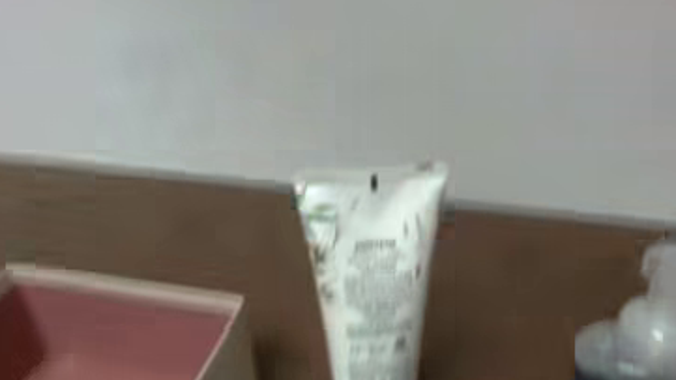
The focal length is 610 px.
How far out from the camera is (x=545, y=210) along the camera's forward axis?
636 millimetres

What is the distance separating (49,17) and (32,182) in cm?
19.6

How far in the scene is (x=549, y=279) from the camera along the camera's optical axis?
545mm

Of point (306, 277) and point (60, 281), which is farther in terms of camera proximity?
point (306, 277)

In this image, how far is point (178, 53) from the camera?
0.658m

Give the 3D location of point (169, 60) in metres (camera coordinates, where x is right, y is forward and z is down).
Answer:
(-0.182, 0.667, -0.138)

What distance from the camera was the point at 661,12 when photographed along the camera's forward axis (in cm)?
51.2

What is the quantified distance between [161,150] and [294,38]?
0.231 metres

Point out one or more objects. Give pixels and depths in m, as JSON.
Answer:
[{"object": "tube", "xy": [371, 315], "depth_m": 0.324}, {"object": "bottle", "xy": [648, 377], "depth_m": 0.317}]

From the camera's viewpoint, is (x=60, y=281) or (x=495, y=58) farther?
(x=495, y=58)

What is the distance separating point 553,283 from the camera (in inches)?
21.24

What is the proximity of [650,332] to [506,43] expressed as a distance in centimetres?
32.0

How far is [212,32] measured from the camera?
0.635 m

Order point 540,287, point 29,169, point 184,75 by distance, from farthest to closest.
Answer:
1. point 29,169
2. point 184,75
3. point 540,287

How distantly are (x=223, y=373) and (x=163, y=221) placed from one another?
1.030ft

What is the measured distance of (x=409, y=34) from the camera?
0.580 meters

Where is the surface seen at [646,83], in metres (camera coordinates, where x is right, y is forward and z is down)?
(0.270, 0.542, -0.092)

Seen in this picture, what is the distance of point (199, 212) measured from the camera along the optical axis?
0.664 m
